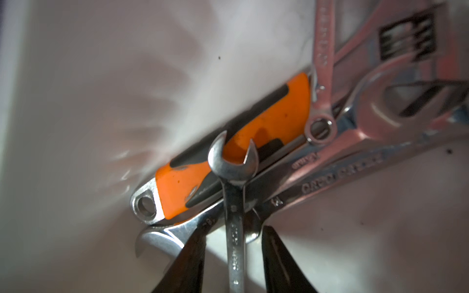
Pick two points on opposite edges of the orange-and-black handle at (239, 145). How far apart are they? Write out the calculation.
True size ≈ 9.5 cm
Edges: (160, 199), (310, 97)
Size in pixels = √((310 − 160)² + (199 − 97)²) = 181 px
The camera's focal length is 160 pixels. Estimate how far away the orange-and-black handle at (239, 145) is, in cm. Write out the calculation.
Distance = focal length × true size / size in pixels = 160 × 9.5 / 181 = 8.4 cm
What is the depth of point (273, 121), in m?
0.08
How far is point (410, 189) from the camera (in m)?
0.08
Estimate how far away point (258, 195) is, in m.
0.09
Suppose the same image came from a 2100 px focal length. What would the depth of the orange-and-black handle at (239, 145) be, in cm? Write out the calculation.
Distance = focal length × true size / size in pixels = 2100 × 9.5 / 181 = 110.2 cm
